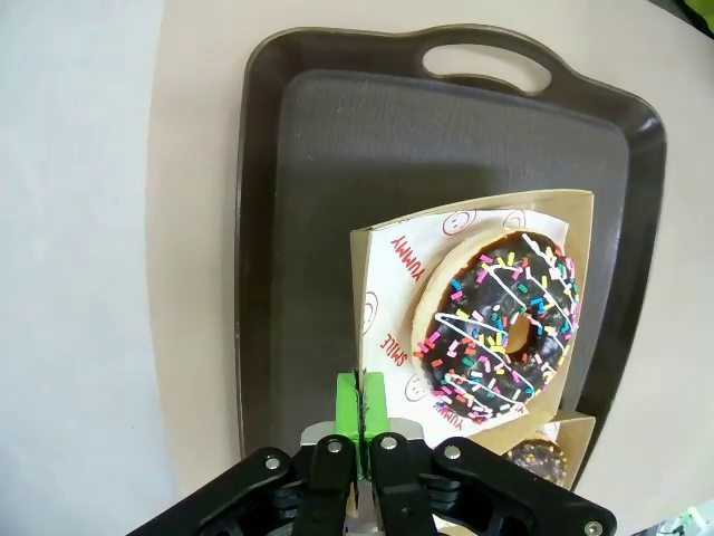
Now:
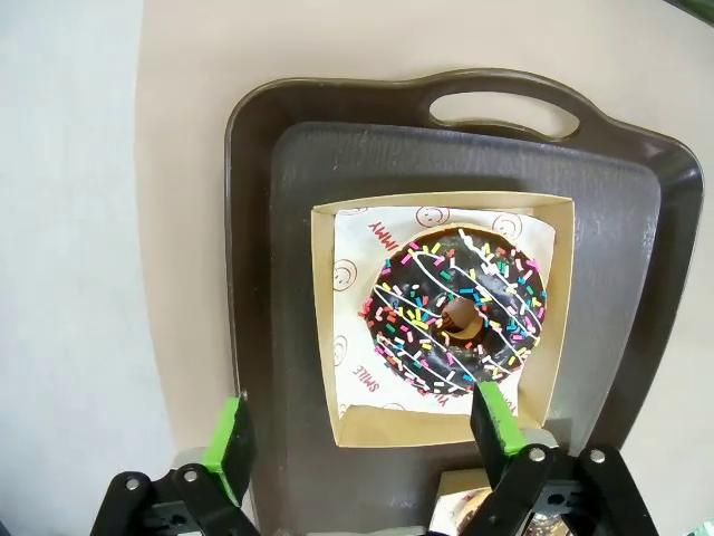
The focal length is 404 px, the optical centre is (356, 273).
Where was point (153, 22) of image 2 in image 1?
out of view
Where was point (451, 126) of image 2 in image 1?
[441, 78]
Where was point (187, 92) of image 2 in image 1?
[206, 42]
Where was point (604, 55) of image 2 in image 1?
[571, 28]
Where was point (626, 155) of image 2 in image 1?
[594, 111]
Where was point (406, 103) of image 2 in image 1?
[402, 54]
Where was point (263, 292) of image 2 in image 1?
[265, 224]
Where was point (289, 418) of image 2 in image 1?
[282, 364]
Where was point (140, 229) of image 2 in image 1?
[146, 169]
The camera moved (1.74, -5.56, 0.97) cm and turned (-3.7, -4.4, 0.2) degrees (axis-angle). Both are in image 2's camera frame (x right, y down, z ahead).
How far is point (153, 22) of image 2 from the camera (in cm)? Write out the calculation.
In image 1: out of view, so can't triangulate
Depth by eye ≈ 18.7 cm
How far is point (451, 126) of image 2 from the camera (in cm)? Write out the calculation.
In image 1: (441, 78)
Lens distortion: too large to triangulate
Depth by eye ≈ 20.3 cm
